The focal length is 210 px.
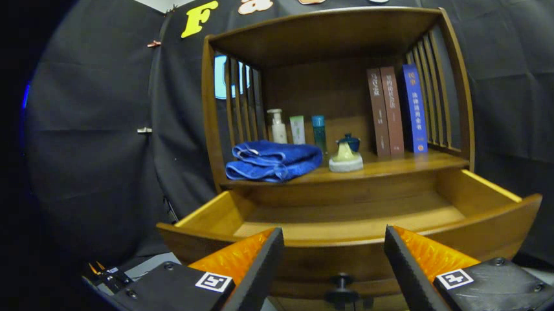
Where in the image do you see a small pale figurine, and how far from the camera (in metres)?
(346, 160), 0.425 metres

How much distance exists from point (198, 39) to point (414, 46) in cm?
128.6

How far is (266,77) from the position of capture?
75.3cm

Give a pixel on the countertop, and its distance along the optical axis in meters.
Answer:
[395,163], 0.406 meters

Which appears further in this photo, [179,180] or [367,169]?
[179,180]

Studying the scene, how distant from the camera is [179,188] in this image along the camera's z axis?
1325mm

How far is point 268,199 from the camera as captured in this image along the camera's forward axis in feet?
1.794

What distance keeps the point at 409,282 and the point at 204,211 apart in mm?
352

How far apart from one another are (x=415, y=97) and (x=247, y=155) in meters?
0.446

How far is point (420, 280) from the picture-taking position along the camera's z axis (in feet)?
0.195

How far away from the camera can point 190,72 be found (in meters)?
1.182

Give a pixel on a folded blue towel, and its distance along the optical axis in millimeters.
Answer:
(271, 160), 454 millimeters

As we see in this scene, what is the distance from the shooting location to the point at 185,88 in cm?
119.7

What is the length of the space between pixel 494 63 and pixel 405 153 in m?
0.660

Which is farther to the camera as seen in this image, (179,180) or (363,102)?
(179,180)

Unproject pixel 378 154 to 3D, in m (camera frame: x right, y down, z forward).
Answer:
(0.263, 0.000, 0.509)

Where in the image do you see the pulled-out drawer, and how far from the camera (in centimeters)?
(343, 220), 40.8 centimeters

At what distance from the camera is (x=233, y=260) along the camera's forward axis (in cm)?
10.3

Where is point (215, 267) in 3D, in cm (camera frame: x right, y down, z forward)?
(-3.7, 6.6, 9.4)

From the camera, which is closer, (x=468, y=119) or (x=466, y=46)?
(x=468, y=119)

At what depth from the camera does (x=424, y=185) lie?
1.380ft
